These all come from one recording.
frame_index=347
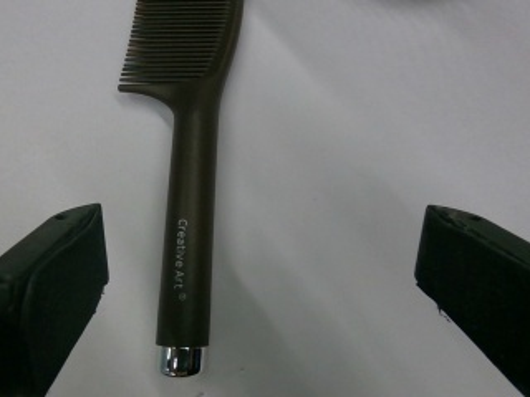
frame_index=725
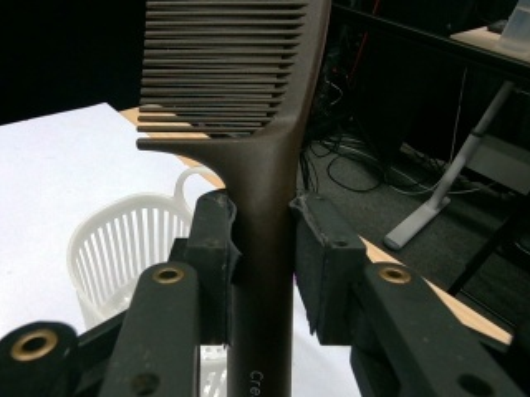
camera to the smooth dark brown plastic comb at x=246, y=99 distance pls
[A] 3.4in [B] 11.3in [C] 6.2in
A
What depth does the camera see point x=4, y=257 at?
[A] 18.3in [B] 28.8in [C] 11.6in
C
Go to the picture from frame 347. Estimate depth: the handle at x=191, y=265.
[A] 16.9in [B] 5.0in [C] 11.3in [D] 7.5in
B
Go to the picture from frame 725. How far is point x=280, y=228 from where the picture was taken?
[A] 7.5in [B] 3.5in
B
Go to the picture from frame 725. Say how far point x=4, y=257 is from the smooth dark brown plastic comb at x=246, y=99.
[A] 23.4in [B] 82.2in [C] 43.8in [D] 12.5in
D
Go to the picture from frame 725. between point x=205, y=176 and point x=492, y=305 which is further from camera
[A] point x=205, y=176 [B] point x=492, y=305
B
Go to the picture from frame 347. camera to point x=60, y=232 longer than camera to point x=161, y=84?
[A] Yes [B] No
B
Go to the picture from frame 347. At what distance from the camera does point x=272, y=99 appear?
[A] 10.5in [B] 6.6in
B
